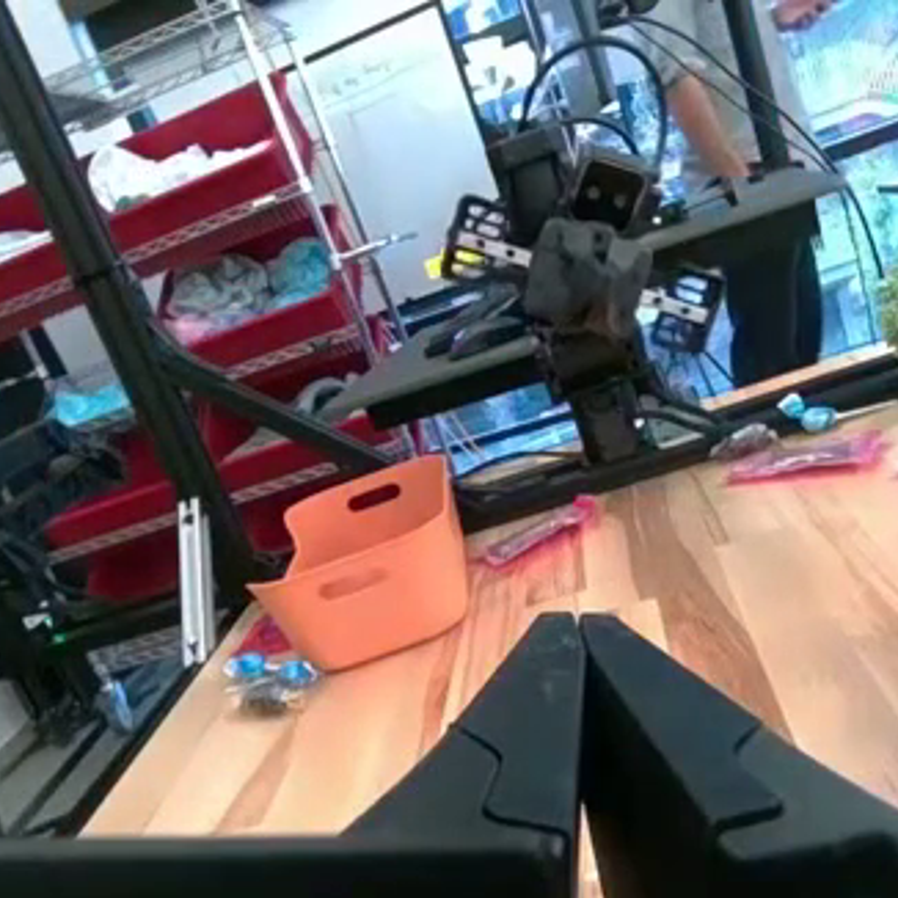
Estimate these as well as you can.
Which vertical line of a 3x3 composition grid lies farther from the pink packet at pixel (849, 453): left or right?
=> left
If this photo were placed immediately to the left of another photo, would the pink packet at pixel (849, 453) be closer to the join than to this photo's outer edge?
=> yes
